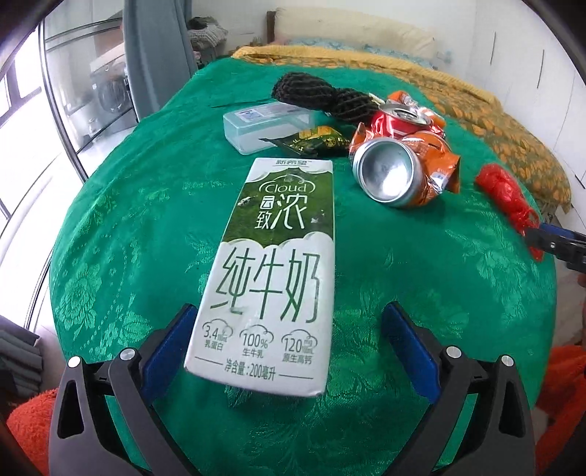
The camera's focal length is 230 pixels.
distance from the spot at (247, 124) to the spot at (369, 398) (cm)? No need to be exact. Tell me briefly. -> approx 24 cm
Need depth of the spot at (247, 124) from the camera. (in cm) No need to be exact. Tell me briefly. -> 20 cm.
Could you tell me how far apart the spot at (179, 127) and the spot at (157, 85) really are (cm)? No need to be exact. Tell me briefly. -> Close to 154 cm.
